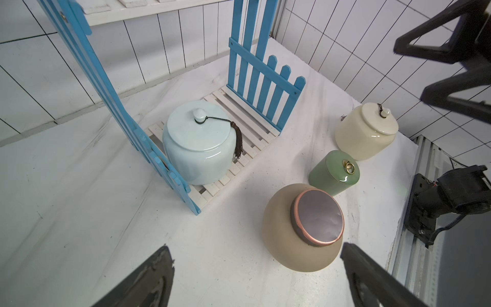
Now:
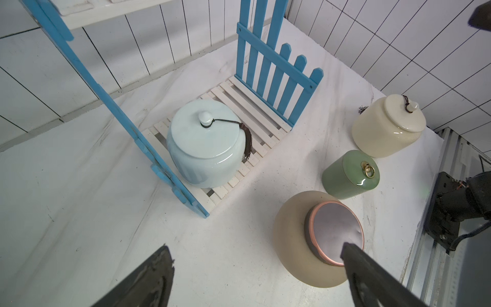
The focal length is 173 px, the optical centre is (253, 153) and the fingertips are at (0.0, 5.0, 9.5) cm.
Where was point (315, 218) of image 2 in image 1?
[299, 203]
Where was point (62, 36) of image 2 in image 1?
[83, 31]
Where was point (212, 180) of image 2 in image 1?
[204, 176]
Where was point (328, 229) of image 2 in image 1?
[312, 212]
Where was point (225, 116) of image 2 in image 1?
[218, 115]
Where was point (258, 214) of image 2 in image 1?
[249, 211]
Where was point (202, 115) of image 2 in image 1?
[197, 112]
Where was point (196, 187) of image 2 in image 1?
[188, 184]
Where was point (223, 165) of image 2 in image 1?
[214, 159]
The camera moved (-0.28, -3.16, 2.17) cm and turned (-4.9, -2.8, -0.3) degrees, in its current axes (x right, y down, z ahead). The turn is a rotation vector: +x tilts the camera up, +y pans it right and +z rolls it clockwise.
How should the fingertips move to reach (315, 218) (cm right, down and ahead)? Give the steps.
Same point in image 1: (299, 203)
Lens distortion: small
With the camera's turn undone = (299, 203) rotated by (4.9, 2.8, 0.3) degrees = (307, 188)
Parallax in y = 188 - 218 = -30 px
Pixels from centre = 188 - 153 = 35 px
Depth = (focal length * move down - pixels from centre * move ahead) / parallax = (173 * (-3.16) - 35 * 2.17) / (-30) = (-546.68 - 75.95) / (-30) = -622.63 / (-30) = 20.8 cm
Right of the camera ≈ 7.4 cm
Down from the camera ≈ 7.3 cm
Offset = (right, down, depth) - fingertips = (7.4, 7.3, 20.8) - (0.0, 5.0, 9.5) = (7.4, 2.3, 11.3) cm
If I closed now, would that point be between the fingertips? no
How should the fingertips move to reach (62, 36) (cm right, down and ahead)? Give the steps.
Same point in image 1: (83, 31)
Lens distortion: small
With the camera's turn undone = (83, 31) rotated by (4.9, 2.8, 0.3) degrees = (89, 13)
Parallax in x = 89 - 62 = 27 px
Pixels from centre = 89 - 253 = -164 px
Depth = (focal length * move right - pixels from centre * move ahead) / parallax = (173 * (-0.28) - (-164) * 2.17) / 27 = (-48.44 - (-355.88)) / 27 = 307.44 / 27 = 11.4 cm
Right of the camera ≈ -12.7 cm
Down from the camera ≈ -7.3 cm
Offset = (right, down, depth) - fingertips = (-12.7, -7.3, 11.4) - (0.0, 5.0, 9.5) = (-12.7, -12.3, 1.9) cm
If I closed now, would that point be between the fingertips? no
